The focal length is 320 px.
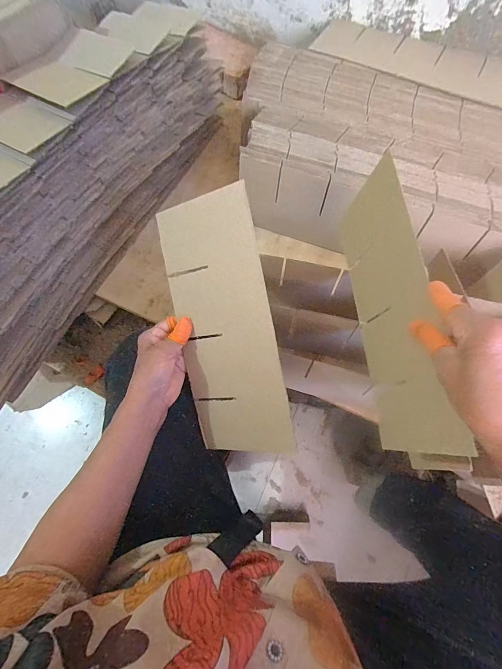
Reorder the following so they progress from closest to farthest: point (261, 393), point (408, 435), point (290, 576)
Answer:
point (290, 576) → point (408, 435) → point (261, 393)

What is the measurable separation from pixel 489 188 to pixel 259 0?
65.2 cm

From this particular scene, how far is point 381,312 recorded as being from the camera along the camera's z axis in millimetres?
394

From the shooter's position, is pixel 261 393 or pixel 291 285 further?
pixel 291 285

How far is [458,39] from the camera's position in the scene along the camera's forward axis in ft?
2.075

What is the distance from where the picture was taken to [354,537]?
748mm

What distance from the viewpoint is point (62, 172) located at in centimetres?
45.4

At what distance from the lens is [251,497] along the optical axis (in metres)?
0.779

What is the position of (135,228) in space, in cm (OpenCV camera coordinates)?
(-22.3, -20.5, 62.5)

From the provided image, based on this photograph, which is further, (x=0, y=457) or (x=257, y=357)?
(x=0, y=457)

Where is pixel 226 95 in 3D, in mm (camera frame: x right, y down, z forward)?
(-57, -558, 757)

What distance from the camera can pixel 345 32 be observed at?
0.676 meters

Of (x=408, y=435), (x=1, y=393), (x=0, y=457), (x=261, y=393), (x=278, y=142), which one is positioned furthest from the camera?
(x=0, y=457)

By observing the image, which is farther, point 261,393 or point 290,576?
point 261,393

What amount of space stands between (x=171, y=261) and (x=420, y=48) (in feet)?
2.263

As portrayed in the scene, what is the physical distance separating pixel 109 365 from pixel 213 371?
12.77 inches

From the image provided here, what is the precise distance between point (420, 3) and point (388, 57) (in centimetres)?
10.0

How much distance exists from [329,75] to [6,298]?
2.257ft

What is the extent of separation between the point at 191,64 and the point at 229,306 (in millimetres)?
467

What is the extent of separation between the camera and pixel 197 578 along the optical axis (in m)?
0.281

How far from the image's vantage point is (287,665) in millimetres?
237

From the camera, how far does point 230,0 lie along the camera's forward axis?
74.0 cm

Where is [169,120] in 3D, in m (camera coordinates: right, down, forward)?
(-0.146, -0.383, 0.580)
